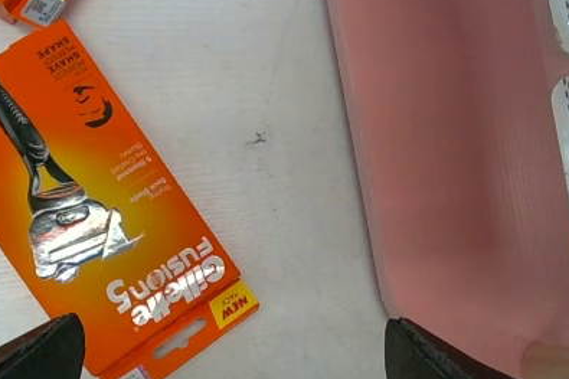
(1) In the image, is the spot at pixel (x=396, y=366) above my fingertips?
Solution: No.
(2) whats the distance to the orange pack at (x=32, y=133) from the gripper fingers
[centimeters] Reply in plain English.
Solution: 21.4 cm away.
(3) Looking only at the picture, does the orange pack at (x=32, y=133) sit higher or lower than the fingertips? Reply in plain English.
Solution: The orange pack at (x=32, y=133) is higher in the picture.
